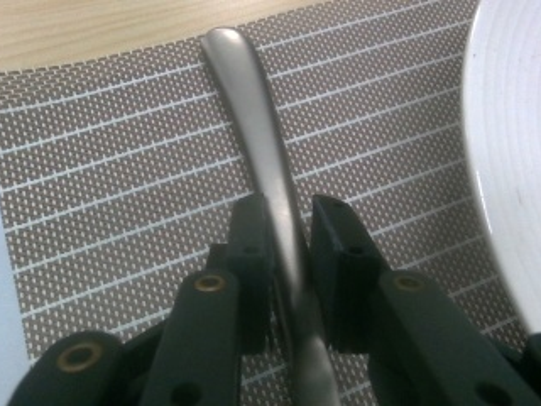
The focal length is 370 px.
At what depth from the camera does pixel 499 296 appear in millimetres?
113

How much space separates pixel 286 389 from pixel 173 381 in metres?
0.047

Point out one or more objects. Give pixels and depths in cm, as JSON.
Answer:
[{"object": "metal handle", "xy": [267, 159], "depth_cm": 10.0}, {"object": "striped mat", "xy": [105, 185], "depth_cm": 11.1}]

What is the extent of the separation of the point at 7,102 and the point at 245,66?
7.7cm

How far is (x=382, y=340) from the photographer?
0.069m

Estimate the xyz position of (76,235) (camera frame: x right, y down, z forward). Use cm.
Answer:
(-5.7, 1.0, 10.6)

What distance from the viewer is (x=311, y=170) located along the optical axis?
118mm

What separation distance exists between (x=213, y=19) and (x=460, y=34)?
0.322 feet

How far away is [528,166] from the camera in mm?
93

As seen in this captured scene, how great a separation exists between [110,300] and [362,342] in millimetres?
69

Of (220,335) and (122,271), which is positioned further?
(122,271)

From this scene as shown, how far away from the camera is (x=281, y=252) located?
0.093 m

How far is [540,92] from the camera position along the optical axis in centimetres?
10.3

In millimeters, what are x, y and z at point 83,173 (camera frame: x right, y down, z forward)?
(-58, -9, 111)

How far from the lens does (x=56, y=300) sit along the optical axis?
10.0cm

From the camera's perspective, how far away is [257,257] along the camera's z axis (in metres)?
0.072

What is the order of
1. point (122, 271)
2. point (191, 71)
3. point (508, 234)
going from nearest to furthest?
point (508, 234), point (122, 271), point (191, 71)

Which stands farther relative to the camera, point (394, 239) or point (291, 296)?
point (394, 239)
